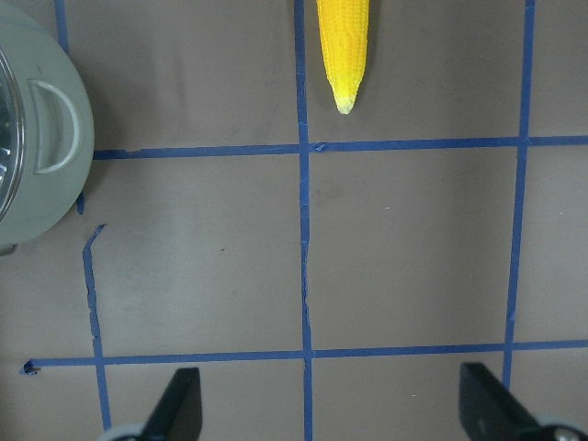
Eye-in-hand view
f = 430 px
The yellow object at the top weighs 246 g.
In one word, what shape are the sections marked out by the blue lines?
Rectangular

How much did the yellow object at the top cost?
I can't tell its price from the photo.

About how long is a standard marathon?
About 42.2 kilometres

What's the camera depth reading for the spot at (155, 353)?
approximately 49.7 centimetres

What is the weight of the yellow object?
246 g

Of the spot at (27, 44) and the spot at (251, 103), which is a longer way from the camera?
the spot at (251, 103)

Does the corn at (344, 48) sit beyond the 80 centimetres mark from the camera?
nope

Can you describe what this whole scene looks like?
A plain grey-brown surface is divided into a grid by blue lines. A yellow, textured object that looks like an ear of corn lies at the top, and part of a rounded grey-green item with a clear, rimmed section is at the left edge. Dark gripper tips show at the bottom.

